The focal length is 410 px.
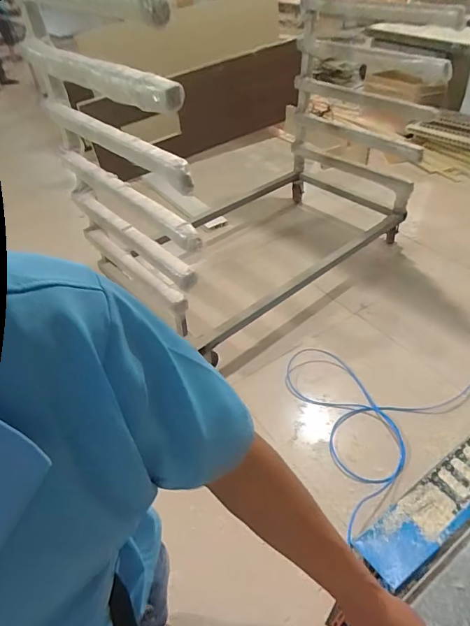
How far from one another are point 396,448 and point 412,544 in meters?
0.447

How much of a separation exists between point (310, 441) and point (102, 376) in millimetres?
1578

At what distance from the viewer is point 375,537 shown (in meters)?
1.198

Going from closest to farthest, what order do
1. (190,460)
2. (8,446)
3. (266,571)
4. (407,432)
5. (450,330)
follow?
1. (8,446)
2. (190,460)
3. (266,571)
4. (407,432)
5. (450,330)

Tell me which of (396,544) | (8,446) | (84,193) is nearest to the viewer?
(8,446)

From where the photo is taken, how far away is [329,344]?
2.103m

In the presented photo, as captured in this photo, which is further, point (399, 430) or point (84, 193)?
point (84, 193)

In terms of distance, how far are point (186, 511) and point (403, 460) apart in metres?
0.842

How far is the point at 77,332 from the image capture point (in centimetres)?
20.2

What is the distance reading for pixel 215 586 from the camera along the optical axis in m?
1.338

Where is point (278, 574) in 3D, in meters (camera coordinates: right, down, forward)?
(0.142, 0.866, 1.346)

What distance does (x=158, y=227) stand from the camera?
1.469 meters

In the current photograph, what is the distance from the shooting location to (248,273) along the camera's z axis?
98.25 inches

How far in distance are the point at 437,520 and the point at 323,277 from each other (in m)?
1.413

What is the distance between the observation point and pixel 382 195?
262.2cm

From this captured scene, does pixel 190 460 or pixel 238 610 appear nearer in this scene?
pixel 190 460

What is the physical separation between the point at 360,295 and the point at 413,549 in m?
1.381

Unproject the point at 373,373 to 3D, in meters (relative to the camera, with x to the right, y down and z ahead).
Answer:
(0.672, 0.293, 1.971)

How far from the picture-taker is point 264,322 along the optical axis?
7.327 feet

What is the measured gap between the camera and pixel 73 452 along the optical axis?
228 mm

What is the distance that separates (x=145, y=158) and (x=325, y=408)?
1244 mm

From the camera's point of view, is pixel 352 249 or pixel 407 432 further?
pixel 352 249

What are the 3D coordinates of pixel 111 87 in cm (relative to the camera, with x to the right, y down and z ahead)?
(-36.2, -66.1, 119.2)
